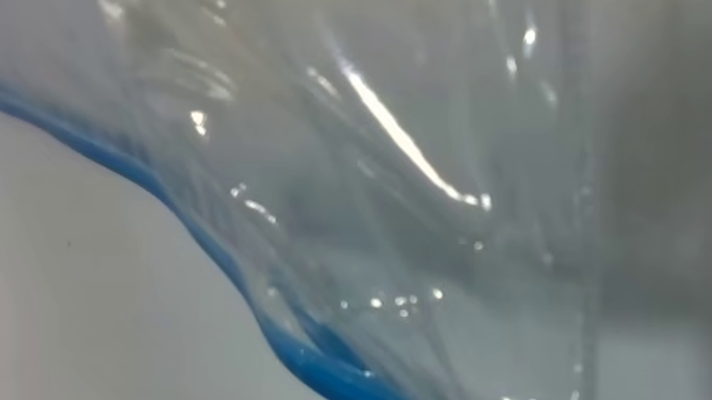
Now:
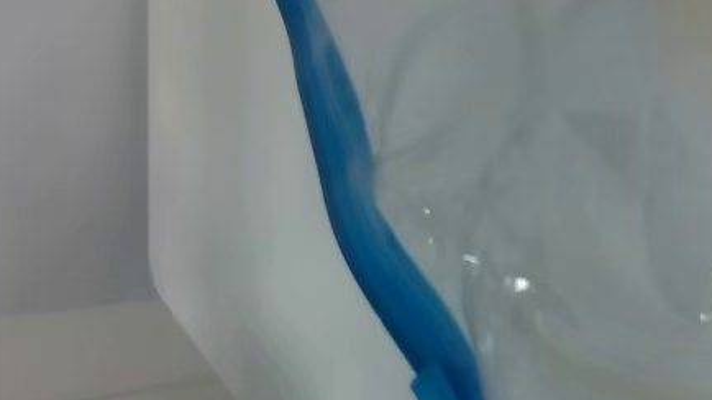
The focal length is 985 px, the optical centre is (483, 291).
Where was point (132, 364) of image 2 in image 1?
out of view
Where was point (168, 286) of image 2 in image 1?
out of view
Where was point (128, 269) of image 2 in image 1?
out of view
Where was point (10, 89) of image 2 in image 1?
out of view
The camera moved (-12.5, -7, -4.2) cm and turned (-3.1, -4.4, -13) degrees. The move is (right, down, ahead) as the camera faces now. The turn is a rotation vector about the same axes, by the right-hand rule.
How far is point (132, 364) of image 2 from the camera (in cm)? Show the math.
Same point in image 1: out of view, so can't triangulate
Depth ≈ 133.0 cm
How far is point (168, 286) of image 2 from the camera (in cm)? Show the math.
Same point in image 1: out of view, so can't triangulate
Depth ≈ 73.5 cm
